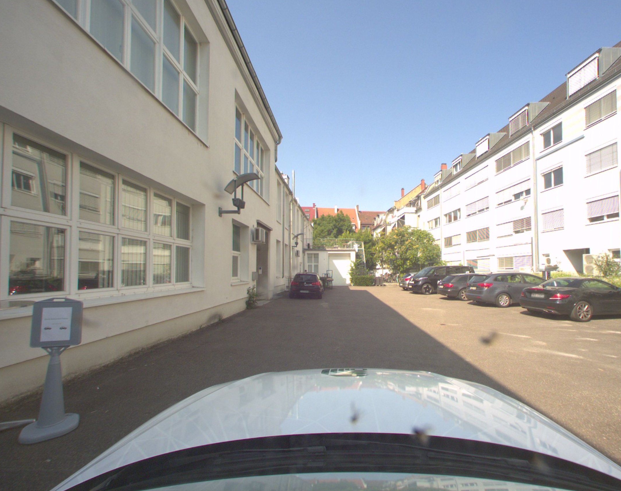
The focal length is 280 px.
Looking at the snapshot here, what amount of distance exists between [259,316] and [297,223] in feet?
63.8

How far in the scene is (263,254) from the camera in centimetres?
1431

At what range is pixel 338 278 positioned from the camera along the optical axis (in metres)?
31.2

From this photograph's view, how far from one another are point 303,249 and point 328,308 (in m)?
20.2

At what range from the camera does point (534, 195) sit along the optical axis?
2053cm

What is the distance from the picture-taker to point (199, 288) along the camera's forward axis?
745 cm

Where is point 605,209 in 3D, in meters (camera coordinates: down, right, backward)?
(-2.15, 17.71, -15.17)

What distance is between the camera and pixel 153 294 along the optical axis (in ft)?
18.8

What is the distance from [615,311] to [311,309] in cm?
989

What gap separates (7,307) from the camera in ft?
11.7

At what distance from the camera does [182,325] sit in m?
6.52

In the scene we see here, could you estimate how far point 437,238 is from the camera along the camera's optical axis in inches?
1471

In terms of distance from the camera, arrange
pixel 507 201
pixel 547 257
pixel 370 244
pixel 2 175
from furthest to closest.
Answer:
1. pixel 370 244
2. pixel 507 201
3. pixel 547 257
4. pixel 2 175

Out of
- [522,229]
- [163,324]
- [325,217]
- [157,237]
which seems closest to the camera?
[163,324]

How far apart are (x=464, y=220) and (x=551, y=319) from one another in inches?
1006

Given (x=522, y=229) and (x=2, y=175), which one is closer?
(x=2, y=175)

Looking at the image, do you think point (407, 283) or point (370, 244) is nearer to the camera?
point (407, 283)

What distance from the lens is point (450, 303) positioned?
12.1 meters

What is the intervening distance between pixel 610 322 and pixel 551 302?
1.44m

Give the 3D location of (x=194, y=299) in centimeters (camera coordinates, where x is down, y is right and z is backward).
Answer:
(128, -273, -698)

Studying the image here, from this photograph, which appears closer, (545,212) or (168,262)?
(168,262)

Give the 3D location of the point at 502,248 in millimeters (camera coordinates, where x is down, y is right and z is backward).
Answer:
(270, 17636, -24005)

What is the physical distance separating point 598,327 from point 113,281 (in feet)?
36.3
